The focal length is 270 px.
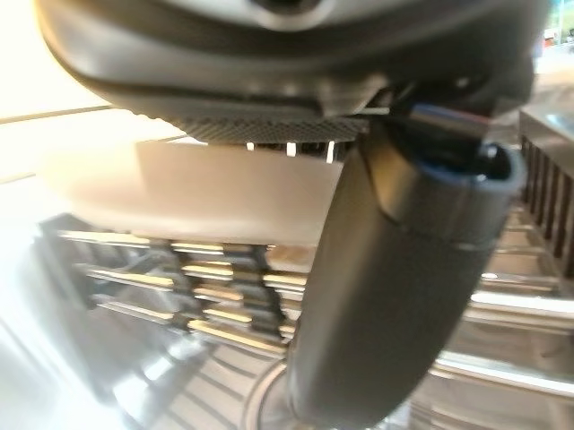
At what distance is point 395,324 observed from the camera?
0.07m

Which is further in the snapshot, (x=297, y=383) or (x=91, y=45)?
(x=297, y=383)

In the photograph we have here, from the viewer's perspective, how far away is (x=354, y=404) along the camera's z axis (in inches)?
3.06

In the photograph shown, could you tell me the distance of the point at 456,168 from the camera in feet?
0.17

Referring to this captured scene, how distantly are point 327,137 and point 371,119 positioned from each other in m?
0.02

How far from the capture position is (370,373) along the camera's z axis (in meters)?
0.07

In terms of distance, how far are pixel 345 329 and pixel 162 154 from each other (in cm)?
8.5

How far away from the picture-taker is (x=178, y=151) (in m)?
0.10

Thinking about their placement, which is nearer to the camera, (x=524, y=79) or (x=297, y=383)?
(x=524, y=79)

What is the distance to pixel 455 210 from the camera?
5.3cm

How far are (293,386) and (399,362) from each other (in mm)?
35

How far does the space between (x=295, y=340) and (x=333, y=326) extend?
0.02 m

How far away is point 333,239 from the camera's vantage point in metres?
0.07

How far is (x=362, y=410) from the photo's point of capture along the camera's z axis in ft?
0.26

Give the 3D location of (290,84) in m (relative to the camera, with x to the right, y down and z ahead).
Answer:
(-0.002, -0.027, 0.051)

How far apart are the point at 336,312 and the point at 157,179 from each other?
0.267 ft

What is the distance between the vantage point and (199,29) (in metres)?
0.04

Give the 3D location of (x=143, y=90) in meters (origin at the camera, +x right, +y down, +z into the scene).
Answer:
(-0.031, -0.027, 0.054)

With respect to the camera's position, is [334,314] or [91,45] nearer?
[91,45]

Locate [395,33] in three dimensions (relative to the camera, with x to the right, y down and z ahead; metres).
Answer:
(0.015, -0.031, 0.043)
